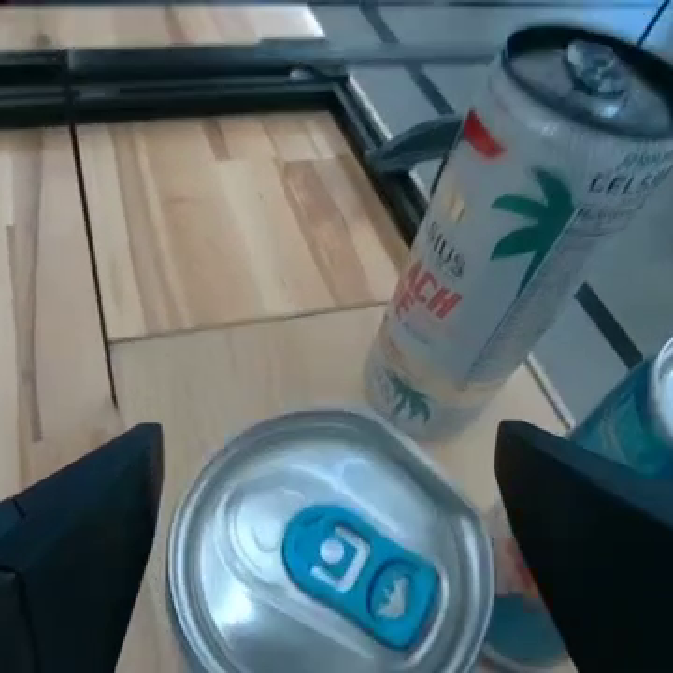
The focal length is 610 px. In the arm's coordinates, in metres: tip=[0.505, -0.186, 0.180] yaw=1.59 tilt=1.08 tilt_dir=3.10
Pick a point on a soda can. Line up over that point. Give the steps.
Soda can: pixel (586, 111)
Where the gripper would land: (336, 443)
Gap right in the picture ≈ 0.064 m
Gap up in the picture ≈ 0.086 m
Picture right, in the arm's axes = (cos(yaw), sin(yaw)) = (cos(1.59), sin(1.59)) = (-0.019, 1.000)
Picture up, in the arm's axes = (-sin(yaw), cos(yaw)) = (-1.000, -0.019)
Move = gap right × picture right + gap up × picture up = 0.064 × (-0.019, 1.000) + 0.086 × (-1.000, -0.019) = (-0.087, 0.062) m
New position = tip + move = (0.505, -0.186) + (-0.087, 0.062) = (0.418, -0.124) m
Length of the move = √((-0.087)² + 0.062²) = 0.107 m
Lined up already (within 0.02 m)? 0.107 ≥ 0.02, so no
